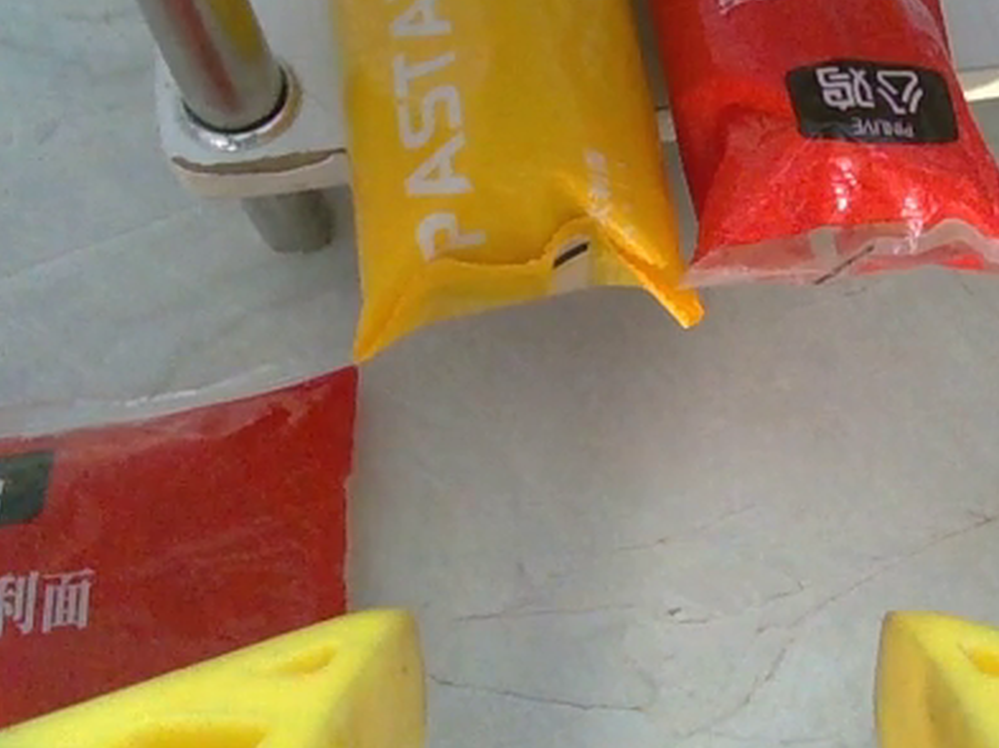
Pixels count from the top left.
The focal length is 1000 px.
<question>After a quarter turn clockwise, is the yellow spaghetti pack at (502,133) above or below the red pack at (29,576)?</question>
<answer>Below.</answer>
<question>With a gradient filter shading the lower part of the frame, which of the yellow spaghetti pack at (502,133) or the red pack at (29,576) receives heavier shading?</question>
<answer>The red pack.</answer>
<question>In the camera's view, should the gripper head right or left to get from the yellow spaghetti pack at (502,133) to the red pack at (29,576)?</question>
<answer>Left.</answer>
<question>If paint floods the photo upward from the bottom, does the red pack at (29,576) stay clear of it longer than the yellow spaghetti pack at (502,133)?</question>
<answer>No.</answer>
